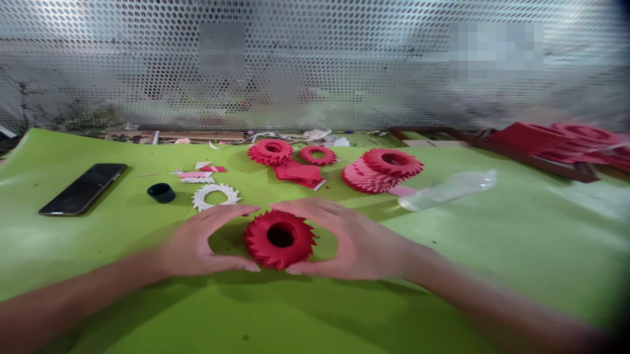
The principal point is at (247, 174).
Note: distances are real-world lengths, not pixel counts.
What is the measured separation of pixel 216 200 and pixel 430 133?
0.84 meters

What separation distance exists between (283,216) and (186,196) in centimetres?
20.3

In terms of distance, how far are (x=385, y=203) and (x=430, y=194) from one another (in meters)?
0.07

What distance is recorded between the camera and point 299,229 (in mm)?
209

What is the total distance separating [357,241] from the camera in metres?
0.16

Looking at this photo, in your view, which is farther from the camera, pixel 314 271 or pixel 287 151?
pixel 287 151

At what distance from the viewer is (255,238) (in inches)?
7.71

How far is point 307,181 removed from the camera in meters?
0.35

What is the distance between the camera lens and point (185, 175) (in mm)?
365

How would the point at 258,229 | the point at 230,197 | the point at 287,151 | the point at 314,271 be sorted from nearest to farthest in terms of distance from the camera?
the point at 314,271
the point at 258,229
the point at 230,197
the point at 287,151

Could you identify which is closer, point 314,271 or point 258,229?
point 314,271

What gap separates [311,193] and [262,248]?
0.20m

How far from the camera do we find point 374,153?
0.996 feet

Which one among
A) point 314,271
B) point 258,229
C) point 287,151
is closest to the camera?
point 314,271

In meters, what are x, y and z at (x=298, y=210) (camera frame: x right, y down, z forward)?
(0.056, 0.052, 0.172)

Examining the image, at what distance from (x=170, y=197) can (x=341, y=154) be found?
44.6cm

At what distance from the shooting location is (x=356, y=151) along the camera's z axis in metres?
0.43

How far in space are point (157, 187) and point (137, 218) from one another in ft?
0.25

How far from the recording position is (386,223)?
0.28 m

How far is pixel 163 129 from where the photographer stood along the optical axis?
518 mm

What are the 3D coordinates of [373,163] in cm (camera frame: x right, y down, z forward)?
(23.5, -2.7, 28.9)

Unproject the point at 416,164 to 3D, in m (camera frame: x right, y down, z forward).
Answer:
(0.307, -0.024, 0.283)
